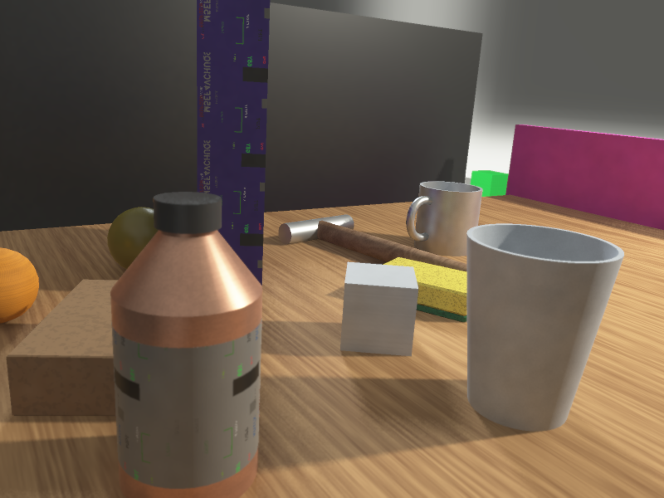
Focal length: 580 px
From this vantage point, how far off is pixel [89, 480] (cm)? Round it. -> Approx. 29 centimetres
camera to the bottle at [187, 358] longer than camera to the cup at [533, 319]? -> No
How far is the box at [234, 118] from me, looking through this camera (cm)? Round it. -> Approx. 50 centimetres
